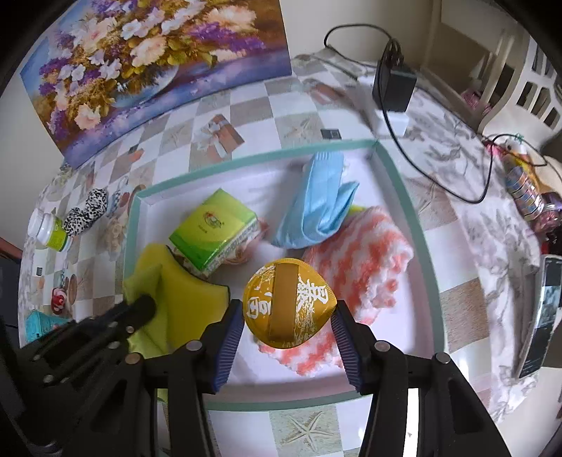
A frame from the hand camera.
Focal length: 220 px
### how wide would u say the blue cloth is
4.0cm

### Okay, the orange-and-white fluffy towel versus the blue cloth: which one's closer to the camera?
The orange-and-white fluffy towel

### How far is it from the blue cloth seen at [320, 205] over to the green tissue pack seen at [221, 223]?
7.8cm

### Between the tray and the green tissue pack, which is further from where the shot was taken?
The tray

